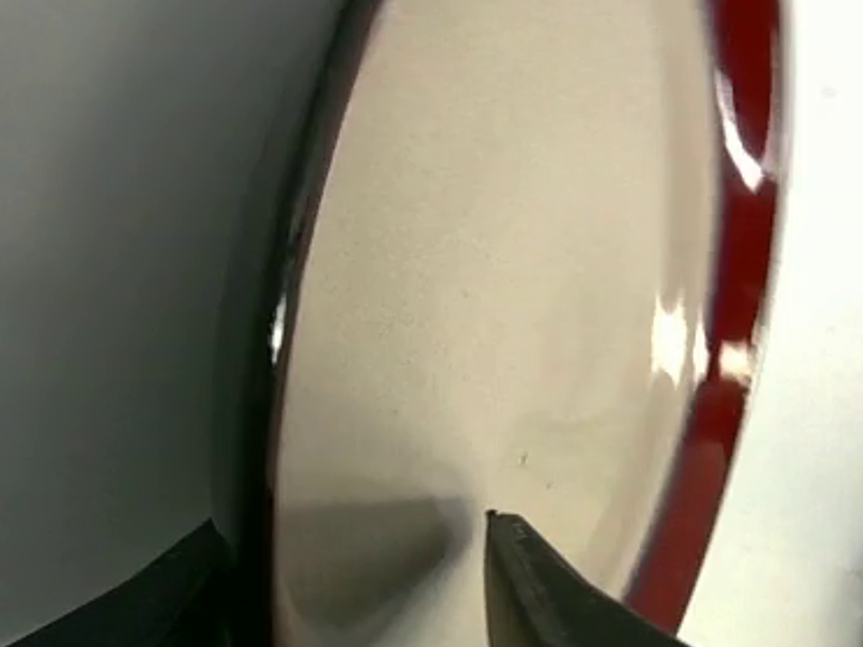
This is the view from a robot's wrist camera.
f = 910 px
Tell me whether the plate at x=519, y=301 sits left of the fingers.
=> nope
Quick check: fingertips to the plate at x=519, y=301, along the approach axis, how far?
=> about 4.3 cm
